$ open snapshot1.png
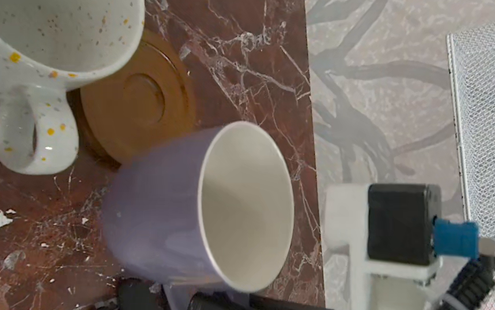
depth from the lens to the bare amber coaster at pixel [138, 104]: 31.9 cm.
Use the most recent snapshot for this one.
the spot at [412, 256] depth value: 15.1 cm.
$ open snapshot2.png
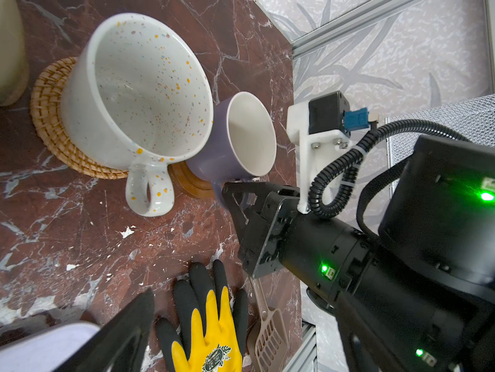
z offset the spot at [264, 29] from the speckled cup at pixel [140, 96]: 22.7 cm.
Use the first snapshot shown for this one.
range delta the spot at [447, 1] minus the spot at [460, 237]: 38.3 cm.
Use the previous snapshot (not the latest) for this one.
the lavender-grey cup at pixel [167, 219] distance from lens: 19.6 cm.
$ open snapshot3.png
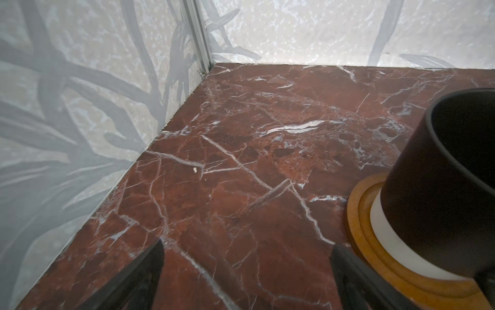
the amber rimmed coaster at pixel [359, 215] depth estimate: 16.5 cm.
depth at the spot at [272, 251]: 16.5 cm.
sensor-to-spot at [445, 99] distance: 10.5 cm.
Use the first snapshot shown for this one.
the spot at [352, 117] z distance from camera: 61.3 cm.
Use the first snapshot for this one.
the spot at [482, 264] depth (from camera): 14.9 cm.
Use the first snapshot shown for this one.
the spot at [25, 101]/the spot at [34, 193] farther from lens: The spot at [34, 193].
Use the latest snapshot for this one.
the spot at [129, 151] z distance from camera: 31.6 cm.
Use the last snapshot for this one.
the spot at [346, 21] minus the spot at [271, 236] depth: 16.5 cm.
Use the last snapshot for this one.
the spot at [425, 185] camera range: 9.4 cm.
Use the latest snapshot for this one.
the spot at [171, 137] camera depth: 28.3 cm.
